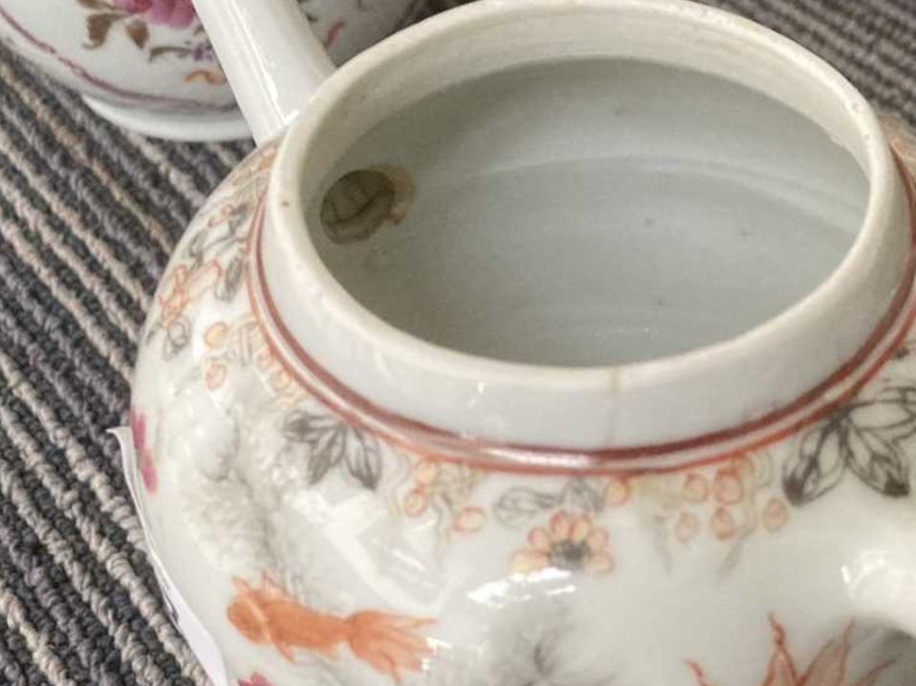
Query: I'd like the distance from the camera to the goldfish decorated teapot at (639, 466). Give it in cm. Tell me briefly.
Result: It's about 23.0 cm away.
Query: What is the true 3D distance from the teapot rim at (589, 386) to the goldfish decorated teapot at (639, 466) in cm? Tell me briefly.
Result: Best guess: 1.1 cm.
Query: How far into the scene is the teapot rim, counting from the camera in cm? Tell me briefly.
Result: It's about 22.5 cm away.
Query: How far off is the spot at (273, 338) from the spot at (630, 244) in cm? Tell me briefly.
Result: It's about 7.2 cm.
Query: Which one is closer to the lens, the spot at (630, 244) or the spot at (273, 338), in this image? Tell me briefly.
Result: The spot at (273, 338) is closest.
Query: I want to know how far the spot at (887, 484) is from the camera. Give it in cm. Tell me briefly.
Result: 23.4 cm, roughly.
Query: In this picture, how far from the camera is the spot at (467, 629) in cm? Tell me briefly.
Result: Roughly 23.3 cm from the viewpoint.
